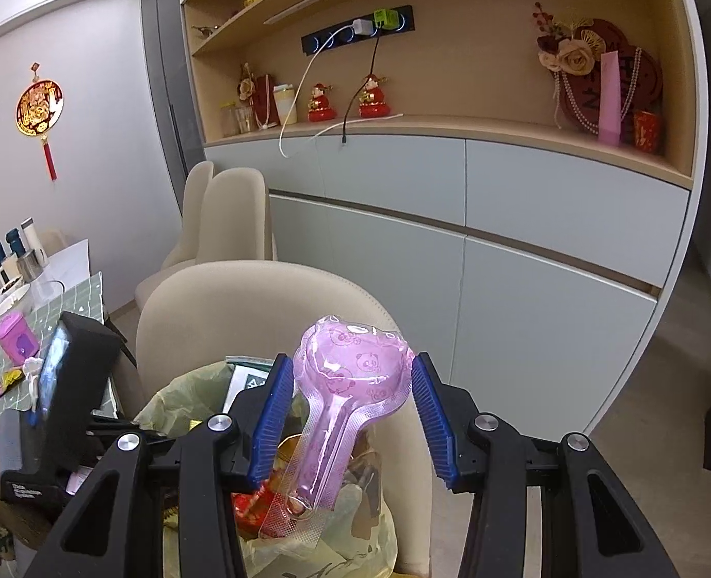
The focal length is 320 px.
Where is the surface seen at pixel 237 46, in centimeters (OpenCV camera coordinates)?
(-55.0, -111.9, 108.8)

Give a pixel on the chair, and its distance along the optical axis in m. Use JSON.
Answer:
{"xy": [227, 307], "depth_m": 0.322}

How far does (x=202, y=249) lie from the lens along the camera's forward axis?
39.87 inches

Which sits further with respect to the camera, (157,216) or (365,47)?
(157,216)

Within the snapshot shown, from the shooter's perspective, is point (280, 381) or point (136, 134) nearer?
point (280, 381)

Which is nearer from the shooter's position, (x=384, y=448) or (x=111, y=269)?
(x=384, y=448)

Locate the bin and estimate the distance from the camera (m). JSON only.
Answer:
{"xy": [181, 394], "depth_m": 0.264}

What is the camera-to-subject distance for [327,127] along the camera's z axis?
751 millimetres

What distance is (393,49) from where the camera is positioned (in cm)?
74.9

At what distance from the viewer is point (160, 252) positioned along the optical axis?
6.666 ft

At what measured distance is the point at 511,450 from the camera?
0.064 m

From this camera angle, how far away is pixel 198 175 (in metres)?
1.187

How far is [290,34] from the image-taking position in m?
0.940

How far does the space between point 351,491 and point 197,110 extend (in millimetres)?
1544

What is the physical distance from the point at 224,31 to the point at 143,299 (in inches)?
45.42

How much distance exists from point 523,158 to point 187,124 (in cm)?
159.3

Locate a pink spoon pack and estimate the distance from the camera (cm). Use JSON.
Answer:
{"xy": [346, 380], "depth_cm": 13.2}

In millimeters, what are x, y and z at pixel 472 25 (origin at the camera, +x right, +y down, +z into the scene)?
(302, -671, 566)

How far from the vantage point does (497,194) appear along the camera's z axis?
519 mm

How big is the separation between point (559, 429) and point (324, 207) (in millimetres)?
878
